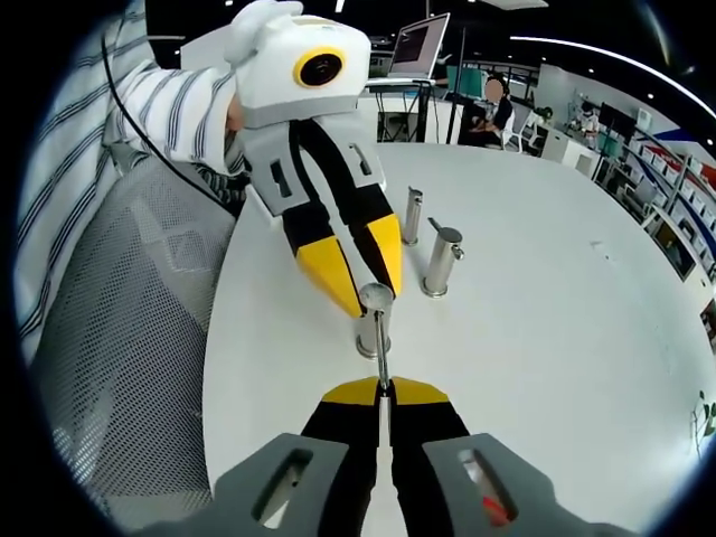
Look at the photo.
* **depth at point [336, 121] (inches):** 5.2
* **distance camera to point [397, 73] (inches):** 24.0
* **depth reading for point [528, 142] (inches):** 98.4
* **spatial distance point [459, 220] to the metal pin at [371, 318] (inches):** 8.9
